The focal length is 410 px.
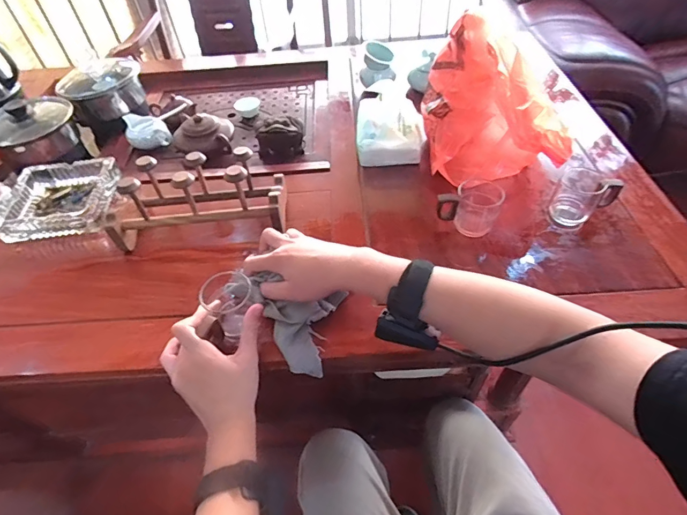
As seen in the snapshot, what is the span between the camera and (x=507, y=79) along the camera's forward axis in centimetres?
58.6

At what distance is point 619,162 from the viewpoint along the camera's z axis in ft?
2.114

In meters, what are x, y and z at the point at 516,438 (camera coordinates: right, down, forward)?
(0.424, 0.443, 1.006)

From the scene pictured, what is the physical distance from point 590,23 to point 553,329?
56.87 inches

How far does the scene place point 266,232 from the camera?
0.516 m

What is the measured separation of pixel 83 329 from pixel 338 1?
2.278 meters

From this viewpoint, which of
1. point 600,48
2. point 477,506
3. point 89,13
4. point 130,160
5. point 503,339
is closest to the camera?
point 503,339

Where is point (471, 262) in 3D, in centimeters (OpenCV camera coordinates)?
(17.7, 0.6, 56.6)

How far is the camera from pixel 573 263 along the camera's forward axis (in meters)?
0.537

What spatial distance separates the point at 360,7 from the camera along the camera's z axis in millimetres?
2142

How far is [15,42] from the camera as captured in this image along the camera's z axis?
185.1 cm

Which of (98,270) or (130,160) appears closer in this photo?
(98,270)

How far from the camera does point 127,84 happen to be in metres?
0.838

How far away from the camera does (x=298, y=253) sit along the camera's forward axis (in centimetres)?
47.1

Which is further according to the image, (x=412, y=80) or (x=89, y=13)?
(x=89, y=13)

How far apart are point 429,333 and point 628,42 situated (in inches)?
53.92

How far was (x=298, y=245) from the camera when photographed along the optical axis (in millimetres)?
493

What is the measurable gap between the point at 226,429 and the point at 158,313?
0.607 ft

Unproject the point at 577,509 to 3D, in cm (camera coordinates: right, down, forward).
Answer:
(54.1, 58.3, 95.2)

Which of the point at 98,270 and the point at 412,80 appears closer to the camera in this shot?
the point at 98,270

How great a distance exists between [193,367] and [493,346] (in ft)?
0.996

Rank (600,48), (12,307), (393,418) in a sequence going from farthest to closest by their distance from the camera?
1. (600,48)
2. (393,418)
3. (12,307)

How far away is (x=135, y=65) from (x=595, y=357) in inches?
37.28
